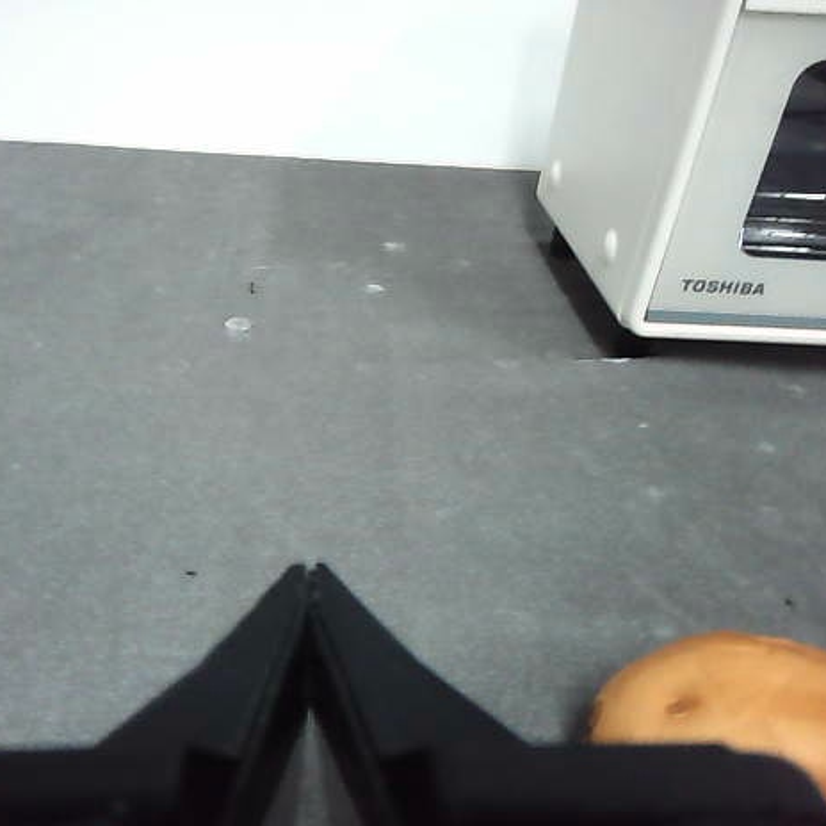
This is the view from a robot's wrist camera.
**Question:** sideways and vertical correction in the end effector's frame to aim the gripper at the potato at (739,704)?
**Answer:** The in-plane displacement from the gripper axis to the potato at (739,704) amounts to 10.3 centimetres to the right and 6.0 centimetres down.

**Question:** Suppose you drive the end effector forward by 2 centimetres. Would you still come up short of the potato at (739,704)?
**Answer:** Yes

